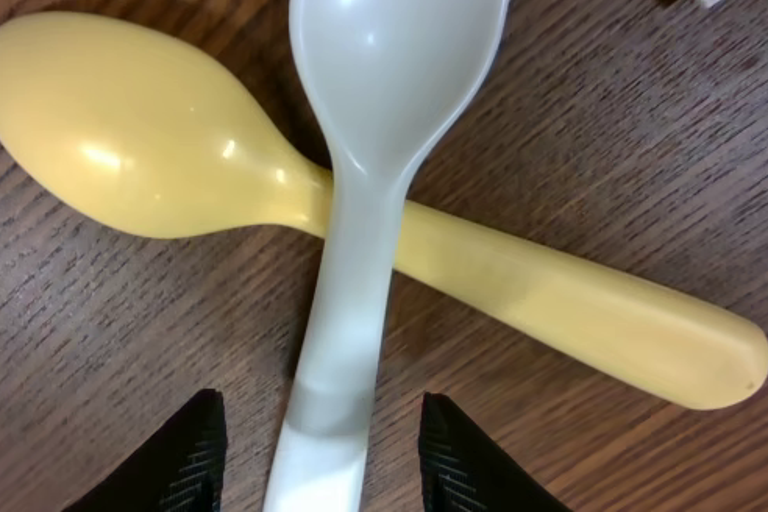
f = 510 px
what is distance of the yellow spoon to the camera Roughly 8.1 cm from the viewpoint.
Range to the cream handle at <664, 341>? About 9.6 cm from the camera.
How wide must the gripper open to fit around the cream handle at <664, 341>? Around 1.8 cm across.
